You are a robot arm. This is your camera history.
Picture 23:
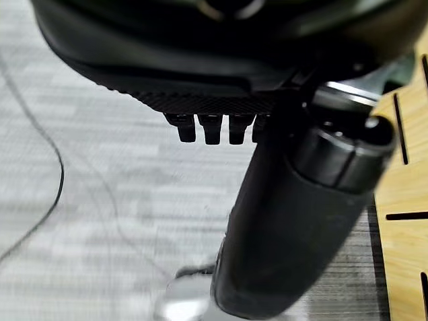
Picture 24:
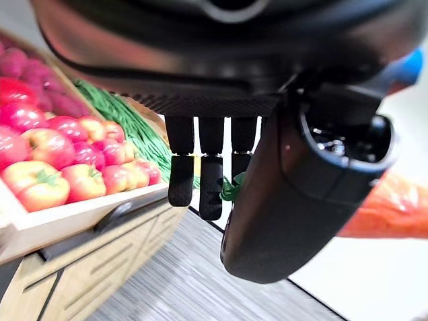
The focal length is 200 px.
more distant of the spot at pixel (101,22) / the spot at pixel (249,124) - the spot at pixel (249,124)
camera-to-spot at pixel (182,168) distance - 147 millimetres
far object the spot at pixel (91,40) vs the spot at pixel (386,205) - the spot at pixel (386,205)
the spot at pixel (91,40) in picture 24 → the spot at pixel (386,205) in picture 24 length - 136 millimetres
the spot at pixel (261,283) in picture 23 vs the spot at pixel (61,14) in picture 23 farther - the spot at pixel (261,283) in picture 23
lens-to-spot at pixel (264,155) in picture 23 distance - 60 millimetres
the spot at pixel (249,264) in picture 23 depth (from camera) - 71 millimetres
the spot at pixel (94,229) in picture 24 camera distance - 395 millimetres
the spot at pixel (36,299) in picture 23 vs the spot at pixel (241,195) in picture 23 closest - the spot at pixel (241,195) in picture 23
